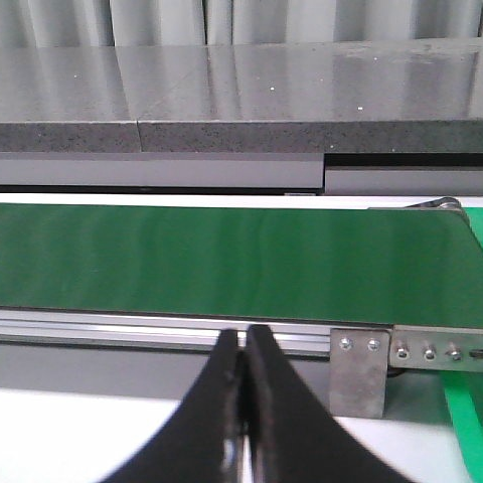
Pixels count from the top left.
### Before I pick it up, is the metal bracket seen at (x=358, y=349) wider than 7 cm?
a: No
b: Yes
a

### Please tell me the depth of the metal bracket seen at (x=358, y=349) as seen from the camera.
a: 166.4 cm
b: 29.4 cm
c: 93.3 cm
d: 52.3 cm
b

